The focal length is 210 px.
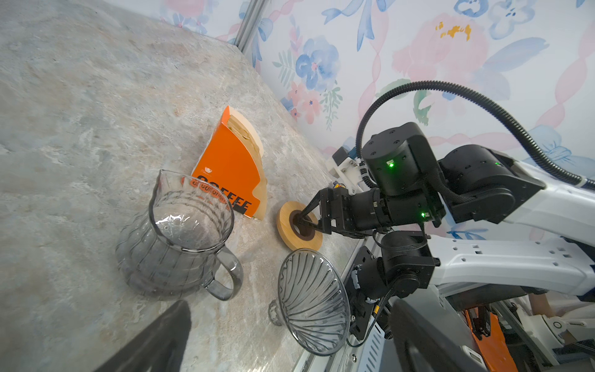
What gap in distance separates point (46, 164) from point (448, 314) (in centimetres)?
87.1

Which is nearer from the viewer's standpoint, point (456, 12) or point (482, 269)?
point (482, 269)

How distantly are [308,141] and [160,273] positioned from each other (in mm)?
541

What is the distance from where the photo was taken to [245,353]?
248 millimetres

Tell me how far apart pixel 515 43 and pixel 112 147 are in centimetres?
75.6

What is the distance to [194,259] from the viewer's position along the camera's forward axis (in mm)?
197

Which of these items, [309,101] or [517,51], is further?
[309,101]

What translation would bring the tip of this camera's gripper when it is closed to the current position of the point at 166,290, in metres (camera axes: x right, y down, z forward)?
(-0.128, 0.045, 0.118)

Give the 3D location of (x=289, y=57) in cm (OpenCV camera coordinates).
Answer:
(-1.2, -42.0, 70.3)

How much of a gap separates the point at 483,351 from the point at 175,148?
2.971 feet

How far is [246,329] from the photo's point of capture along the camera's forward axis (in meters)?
0.262

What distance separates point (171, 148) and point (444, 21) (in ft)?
2.091

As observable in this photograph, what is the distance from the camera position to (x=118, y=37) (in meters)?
0.406

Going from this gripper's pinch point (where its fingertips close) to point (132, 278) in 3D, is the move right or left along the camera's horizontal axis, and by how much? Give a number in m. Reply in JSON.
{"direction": "left", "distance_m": 0.155}

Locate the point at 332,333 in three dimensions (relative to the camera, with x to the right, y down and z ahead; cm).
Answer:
(4.7, 16.2, 25.3)

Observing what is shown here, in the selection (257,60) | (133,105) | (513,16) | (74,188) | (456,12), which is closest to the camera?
(74,188)

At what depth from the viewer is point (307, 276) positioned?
11.54 inches

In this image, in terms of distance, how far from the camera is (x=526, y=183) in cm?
22.1

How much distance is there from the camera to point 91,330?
0.186 metres

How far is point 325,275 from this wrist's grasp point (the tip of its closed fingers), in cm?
21.2

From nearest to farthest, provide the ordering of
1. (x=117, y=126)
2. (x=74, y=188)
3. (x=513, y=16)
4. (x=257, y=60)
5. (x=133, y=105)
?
(x=74, y=188) < (x=117, y=126) < (x=133, y=105) < (x=513, y=16) < (x=257, y=60)

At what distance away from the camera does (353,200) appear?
0.332m

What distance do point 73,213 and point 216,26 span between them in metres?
0.688

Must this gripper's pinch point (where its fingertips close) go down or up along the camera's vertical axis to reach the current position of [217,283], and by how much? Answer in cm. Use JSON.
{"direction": "down", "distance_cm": 5.2}

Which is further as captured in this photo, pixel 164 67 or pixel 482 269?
pixel 164 67

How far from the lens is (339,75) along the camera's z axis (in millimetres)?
635

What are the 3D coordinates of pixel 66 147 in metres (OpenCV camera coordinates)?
(-0.274, -0.049, 0.251)
